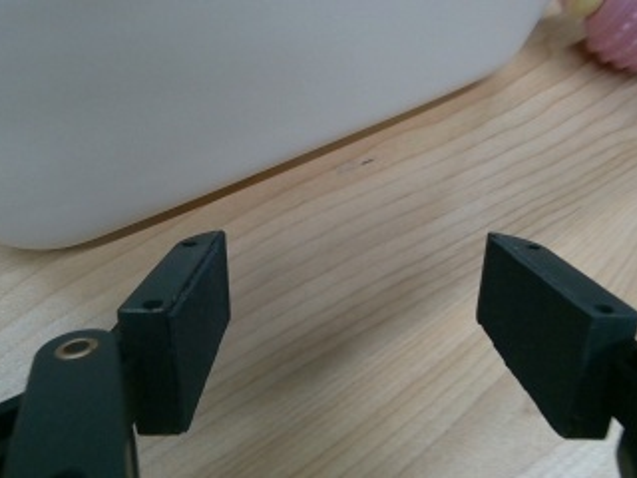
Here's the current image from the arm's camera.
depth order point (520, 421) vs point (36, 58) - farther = Point (520, 421)
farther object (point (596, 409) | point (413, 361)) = Point (413, 361)
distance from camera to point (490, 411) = 13.7 cm
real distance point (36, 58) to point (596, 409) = 12.3 cm
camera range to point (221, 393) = 13.3 cm
